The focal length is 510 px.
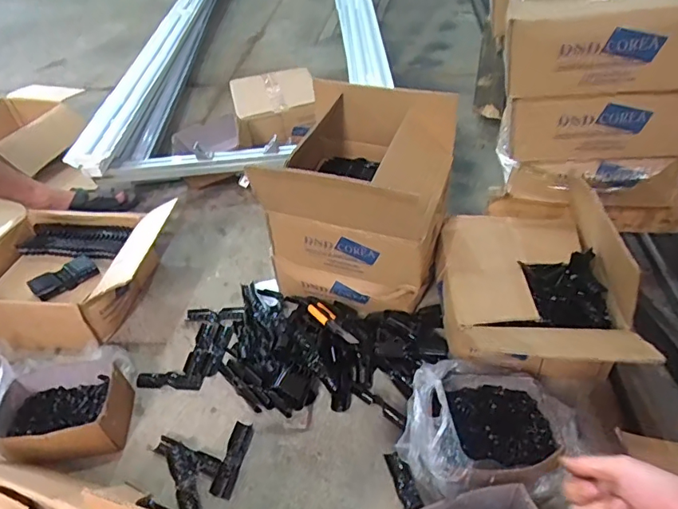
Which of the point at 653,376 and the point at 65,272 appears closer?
the point at 653,376

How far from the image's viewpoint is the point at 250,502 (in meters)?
0.807

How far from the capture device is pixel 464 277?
3.172 feet

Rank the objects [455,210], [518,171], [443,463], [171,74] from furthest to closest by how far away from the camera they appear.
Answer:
[171,74]
[455,210]
[518,171]
[443,463]

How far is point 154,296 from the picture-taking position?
117.0cm

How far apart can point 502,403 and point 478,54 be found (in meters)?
1.261

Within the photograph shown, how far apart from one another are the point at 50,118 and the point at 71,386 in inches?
36.63

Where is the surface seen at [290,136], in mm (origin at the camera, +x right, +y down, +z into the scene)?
(-143, -349, 1508)

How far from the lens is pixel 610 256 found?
2.887ft

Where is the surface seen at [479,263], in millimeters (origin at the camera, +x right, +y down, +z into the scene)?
(276, 18, 995)

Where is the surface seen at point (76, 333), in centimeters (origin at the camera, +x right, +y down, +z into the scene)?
(-54.1, 16.3, 104.4)

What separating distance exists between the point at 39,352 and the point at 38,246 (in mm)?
273

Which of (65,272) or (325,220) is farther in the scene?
(65,272)

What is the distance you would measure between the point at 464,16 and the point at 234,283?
1.673m

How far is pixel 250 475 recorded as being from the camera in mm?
838

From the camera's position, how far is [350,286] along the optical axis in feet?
3.324

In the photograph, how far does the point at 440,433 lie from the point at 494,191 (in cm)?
56.8

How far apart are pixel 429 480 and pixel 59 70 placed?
2090 millimetres

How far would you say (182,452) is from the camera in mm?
866

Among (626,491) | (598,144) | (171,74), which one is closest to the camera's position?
(626,491)

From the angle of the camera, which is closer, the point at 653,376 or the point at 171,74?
the point at 653,376

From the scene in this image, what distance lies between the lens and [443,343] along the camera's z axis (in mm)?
985

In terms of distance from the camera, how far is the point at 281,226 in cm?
96.6
